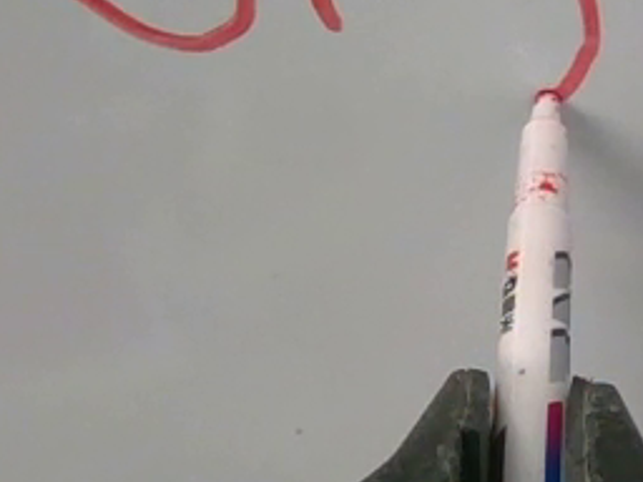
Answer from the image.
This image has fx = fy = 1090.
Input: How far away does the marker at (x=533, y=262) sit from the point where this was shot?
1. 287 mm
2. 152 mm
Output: 2.
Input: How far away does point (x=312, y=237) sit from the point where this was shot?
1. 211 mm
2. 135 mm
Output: 1.
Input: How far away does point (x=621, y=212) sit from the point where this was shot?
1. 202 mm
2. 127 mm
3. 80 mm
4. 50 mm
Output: 1.
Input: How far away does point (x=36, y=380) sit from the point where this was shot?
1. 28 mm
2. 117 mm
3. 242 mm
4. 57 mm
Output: 3.
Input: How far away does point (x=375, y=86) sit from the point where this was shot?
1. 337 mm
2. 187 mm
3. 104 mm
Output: 2.
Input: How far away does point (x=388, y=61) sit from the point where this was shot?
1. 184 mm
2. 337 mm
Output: 1.
